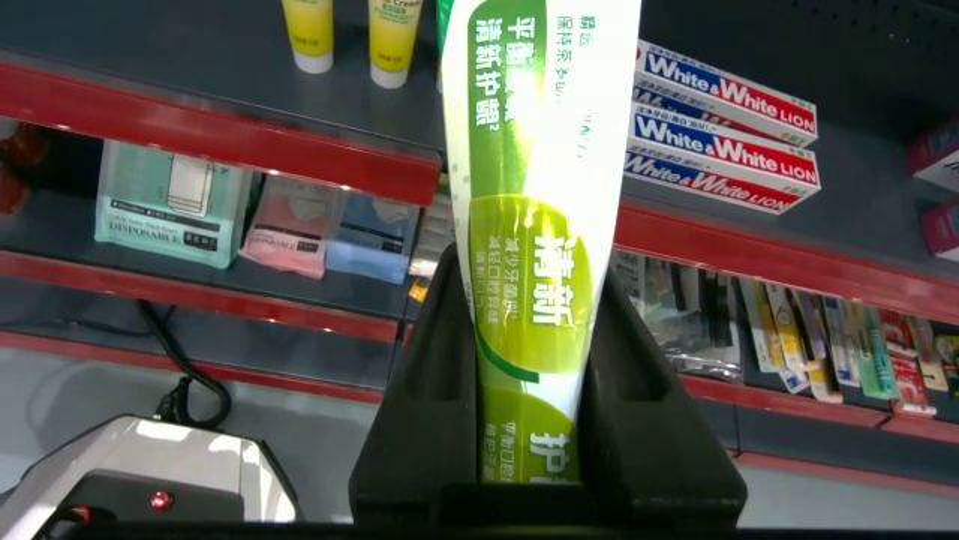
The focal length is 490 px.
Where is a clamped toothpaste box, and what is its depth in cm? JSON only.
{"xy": [694, 156], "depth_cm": 36.0}
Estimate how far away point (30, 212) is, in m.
0.696
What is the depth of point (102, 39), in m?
0.334
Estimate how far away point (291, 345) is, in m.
1.106
